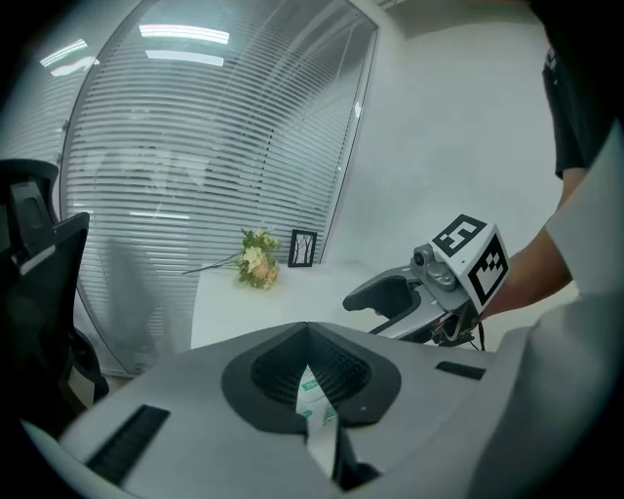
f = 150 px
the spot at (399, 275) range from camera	18.6 cm
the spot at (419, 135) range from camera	54.3 cm
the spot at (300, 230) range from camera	58.5 cm
